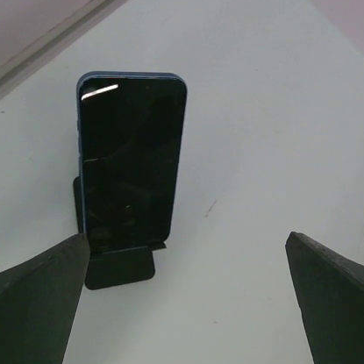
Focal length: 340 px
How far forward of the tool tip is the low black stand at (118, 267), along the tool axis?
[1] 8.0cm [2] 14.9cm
1

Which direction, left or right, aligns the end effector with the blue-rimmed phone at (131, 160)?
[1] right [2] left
2

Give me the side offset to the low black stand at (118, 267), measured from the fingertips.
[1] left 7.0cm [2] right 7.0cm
1

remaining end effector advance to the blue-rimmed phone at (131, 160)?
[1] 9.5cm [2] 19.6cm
1

